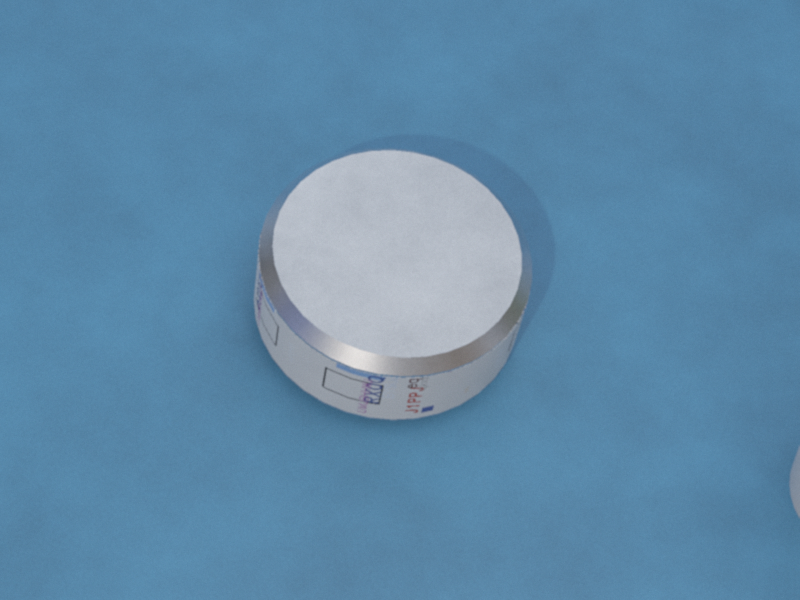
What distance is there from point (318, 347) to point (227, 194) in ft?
0.289

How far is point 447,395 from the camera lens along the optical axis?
571mm

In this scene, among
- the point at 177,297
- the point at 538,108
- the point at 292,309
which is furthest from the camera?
the point at 538,108

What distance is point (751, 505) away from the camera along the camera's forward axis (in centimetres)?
58.1

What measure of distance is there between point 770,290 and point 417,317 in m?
0.136

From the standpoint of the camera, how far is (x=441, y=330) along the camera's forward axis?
560 mm

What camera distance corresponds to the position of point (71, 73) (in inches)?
25.24

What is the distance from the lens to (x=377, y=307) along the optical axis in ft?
1.843

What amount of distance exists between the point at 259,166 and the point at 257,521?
0.132 metres

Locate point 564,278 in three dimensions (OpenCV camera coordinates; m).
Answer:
(0.054, -0.007, 0.619)

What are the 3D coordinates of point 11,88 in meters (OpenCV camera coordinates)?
(-0.132, -0.072, 0.634)

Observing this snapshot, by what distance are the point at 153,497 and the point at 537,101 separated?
204 mm

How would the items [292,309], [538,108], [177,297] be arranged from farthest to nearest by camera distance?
[538,108] → [177,297] → [292,309]

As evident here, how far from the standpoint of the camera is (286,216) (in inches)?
22.68

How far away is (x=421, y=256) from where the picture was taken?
0.574 m

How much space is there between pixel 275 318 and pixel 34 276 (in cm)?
8.5

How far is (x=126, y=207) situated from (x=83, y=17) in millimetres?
83

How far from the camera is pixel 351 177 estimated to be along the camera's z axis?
587 millimetres

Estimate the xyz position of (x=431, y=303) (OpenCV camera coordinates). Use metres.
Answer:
(0.010, 0.001, 0.565)

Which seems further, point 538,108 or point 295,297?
point 538,108

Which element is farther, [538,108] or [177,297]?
[538,108]

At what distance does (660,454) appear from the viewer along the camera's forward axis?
1.925 feet
